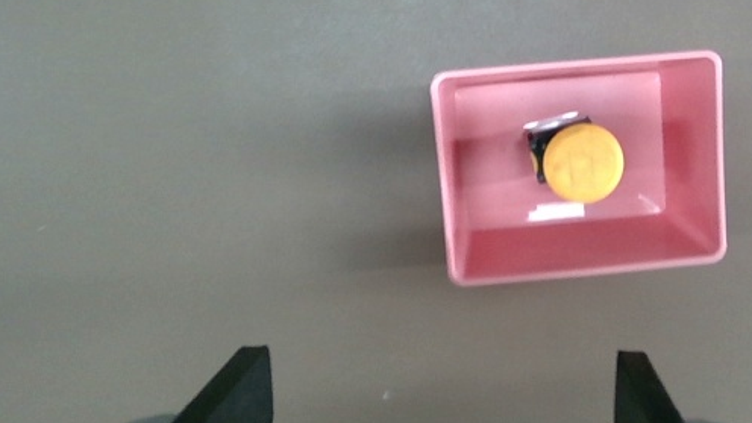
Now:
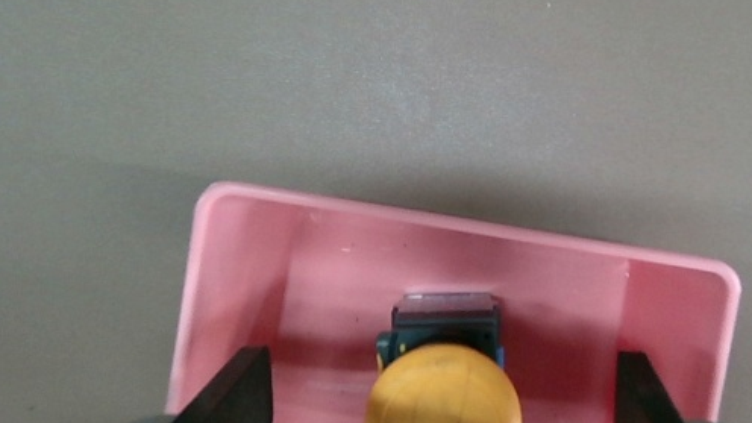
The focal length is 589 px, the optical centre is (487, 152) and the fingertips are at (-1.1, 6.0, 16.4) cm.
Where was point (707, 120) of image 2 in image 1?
out of view
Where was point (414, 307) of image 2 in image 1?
[540, 128]
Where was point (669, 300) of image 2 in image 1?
[685, 85]
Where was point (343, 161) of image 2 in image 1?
[471, 56]
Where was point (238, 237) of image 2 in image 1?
[448, 105]
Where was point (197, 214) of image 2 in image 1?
[433, 93]
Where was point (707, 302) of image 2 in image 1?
[705, 77]
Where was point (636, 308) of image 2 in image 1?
[668, 99]
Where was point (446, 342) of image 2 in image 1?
[573, 125]
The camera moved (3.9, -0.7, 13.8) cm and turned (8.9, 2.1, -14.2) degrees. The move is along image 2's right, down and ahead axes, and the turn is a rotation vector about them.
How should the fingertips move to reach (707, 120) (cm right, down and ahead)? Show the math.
Match in image 1: out of view, so can't triangulate
Estimated depth ≈ 22.8 cm
Right of the camera = (x - centre x) × depth / focal length = (707 - 487) × 22.8 / 589 = 8.5 cm
Down from the camera = (y - centre y) × depth / focal length = (120 - 152) × 22.8 / 589 = -1.2 cm
Offset = (right, down, depth) - fingertips = (8.5, -1.2, 22.8) - (-1.1, 6.0, 16.4) = (9.6, -7.2, 6.4) cm
Would the fingertips close on that exact spot? no
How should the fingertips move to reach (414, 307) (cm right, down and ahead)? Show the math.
Match in image 1: (540, 128)
Lens distortion: small
With the camera's turn undone = (540, 128) rotated by (-8.9, -2.1, 14.2) degrees = (512, 230)
Shift in x = 512 - 414 = 98 px
Pixels from centre = 512 - 487 = 25 px
Depth = (focal length × move right - pixels from centre × move ahead) / shift = (589 × 3.9 - 25 × 13.8) / 98 = (2297.1 - 345) / 98 = 1952.1 / 98 = 19.9 cm
Right of the camera = (x - centre x) × depth / focal length = (414 - 487) × 19.9 / 589 = -2.5 cm
Down from the camera = (y - centre y) × depth / focal length = (307 - 152) × 19.9 / 589 = 5.2 cm
Offset = (right, down, depth) - fingertips = (-2.5, 5.2, 19.9) - (-1.1, 6.0, 16.4) = (-1.4, -0.8, 3.5) cm
Would the fingertips close on that exact spot? no
